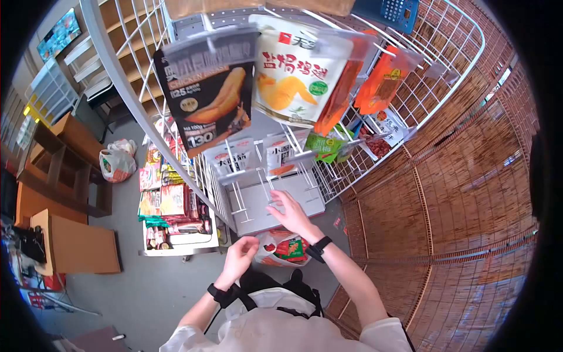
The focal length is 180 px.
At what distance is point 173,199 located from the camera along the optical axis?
2.124 ft

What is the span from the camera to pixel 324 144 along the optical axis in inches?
21.36

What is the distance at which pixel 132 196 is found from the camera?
1.680m

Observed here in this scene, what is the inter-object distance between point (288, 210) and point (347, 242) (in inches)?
50.67

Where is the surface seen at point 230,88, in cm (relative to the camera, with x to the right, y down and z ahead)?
(-6.4, -14.0, 25.9)

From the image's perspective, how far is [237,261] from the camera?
15.98 inches

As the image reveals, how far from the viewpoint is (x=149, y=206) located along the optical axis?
657mm

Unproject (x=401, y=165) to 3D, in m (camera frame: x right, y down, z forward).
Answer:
(0.724, -0.059, 0.798)

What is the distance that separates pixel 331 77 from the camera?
25.9 cm

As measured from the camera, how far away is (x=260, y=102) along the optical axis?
14.67 inches

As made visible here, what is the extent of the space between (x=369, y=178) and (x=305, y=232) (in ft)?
2.935

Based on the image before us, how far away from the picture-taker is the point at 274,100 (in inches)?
14.24

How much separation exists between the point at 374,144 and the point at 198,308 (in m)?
0.851

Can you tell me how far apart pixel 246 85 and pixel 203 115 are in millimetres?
94

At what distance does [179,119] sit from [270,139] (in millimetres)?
232

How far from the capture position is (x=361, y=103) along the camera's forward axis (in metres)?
0.394

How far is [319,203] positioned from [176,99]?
1337 mm

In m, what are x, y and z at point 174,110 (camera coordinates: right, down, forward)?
(-0.147, -0.101, 0.236)
